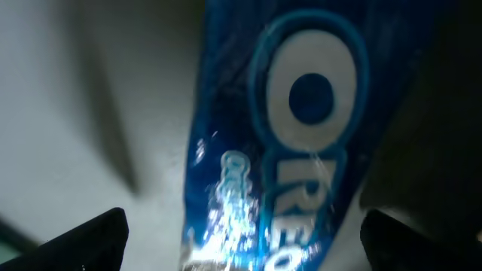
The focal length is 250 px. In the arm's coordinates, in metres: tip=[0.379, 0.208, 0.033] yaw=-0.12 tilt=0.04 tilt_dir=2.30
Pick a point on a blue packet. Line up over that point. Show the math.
Blue packet: at (310, 61)
Going straight down, the gripper lands at: (240, 222)
Offset right in the picture ≈ 0.017 m
Offset up in the picture ≈ 0.062 m
Picture right, in the arm's axes = (cos(yaw), sin(yaw)) = (cos(-0.12), sin(-0.12)) = (0.993, -0.120)
Picture up, in the arm's axes = (-sin(yaw), cos(yaw)) = (0.120, 0.993)
Move = offset right × picture right + offset up × picture up = 0.017 × (0.993, -0.120) + 0.062 × (0.120, 0.993) = (0.024, 0.060) m
Goal = tip + move = (0.379, 0.208) + (0.024, 0.060) = (0.403, 0.268) m
Distance to move = √(0.024² + 0.060²) = 0.065 m
Lined up to begin with (within 0.02 m)? 0.065 ≥ 0.02, so no
